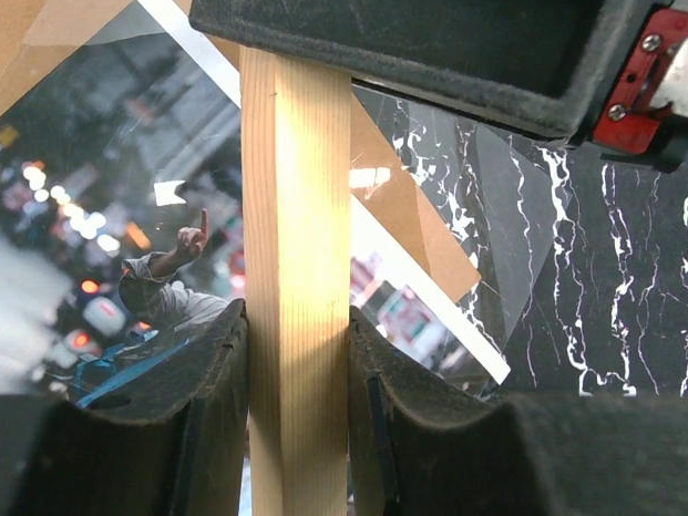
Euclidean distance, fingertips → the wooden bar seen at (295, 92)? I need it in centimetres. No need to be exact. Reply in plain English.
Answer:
Straight-line range from the fingertips to the wooden bar seen at (295, 92): 7 centimetres.
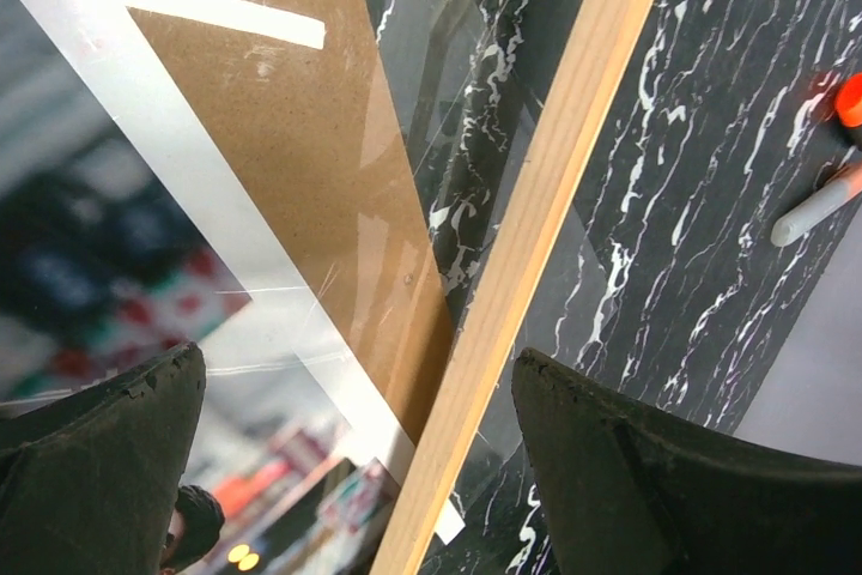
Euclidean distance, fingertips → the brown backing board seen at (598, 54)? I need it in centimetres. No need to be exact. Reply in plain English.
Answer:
Straight-line range from the fingertips to the brown backing board seen at (598, 54): 12 centimetres.
